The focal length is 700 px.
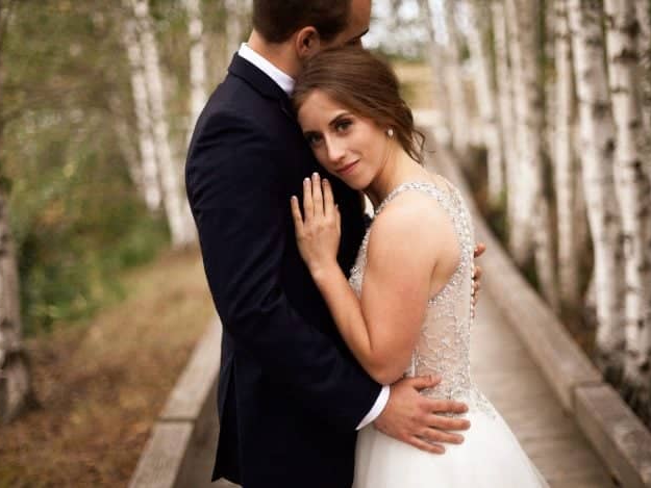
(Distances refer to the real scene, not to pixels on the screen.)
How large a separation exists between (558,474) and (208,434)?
2.16 metres

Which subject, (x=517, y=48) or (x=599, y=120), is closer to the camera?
(x=599, y=120)

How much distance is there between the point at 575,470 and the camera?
3.87 meters

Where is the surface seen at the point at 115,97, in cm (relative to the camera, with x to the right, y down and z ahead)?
(-358, -250, 1195)

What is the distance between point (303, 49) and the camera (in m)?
2.00

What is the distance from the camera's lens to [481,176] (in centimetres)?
1515

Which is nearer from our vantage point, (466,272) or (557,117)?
(466,272)

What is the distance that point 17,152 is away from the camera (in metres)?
9.71

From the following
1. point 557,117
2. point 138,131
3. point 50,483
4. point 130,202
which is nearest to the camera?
point 50,483

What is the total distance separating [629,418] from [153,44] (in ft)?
28.8

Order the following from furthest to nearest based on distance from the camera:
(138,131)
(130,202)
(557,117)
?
(130,202) → (138,131) → (557,117)

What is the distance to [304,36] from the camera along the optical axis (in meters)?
1.97

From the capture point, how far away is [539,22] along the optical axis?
10142mm

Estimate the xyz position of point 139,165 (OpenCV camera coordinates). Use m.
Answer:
(-4.81, -2.02, 18.09)

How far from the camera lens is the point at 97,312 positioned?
8.37 m

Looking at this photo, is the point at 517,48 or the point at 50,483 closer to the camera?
the point at 50,483

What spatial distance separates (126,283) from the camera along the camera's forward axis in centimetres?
976

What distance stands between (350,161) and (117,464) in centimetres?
298

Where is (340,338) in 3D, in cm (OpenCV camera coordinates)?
(4, 28, 207)

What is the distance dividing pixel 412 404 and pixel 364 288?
0.39 m

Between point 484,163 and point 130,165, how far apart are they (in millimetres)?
9148

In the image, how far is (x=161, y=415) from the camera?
434cm

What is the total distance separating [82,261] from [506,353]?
680 centimetres
